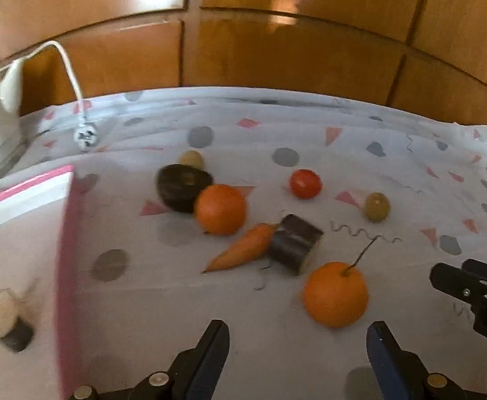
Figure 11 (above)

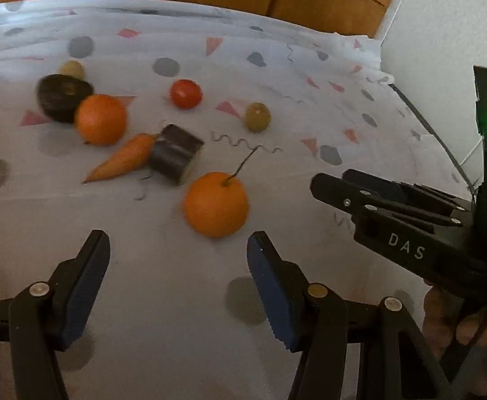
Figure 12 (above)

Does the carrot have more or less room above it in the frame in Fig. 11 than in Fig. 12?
more
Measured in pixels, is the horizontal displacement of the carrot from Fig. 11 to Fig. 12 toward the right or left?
left
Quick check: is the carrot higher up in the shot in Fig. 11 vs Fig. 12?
no
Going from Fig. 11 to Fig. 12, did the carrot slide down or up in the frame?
up
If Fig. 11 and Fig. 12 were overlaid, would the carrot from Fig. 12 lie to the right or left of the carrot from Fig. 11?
left
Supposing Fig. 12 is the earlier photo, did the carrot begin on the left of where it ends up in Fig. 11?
yes
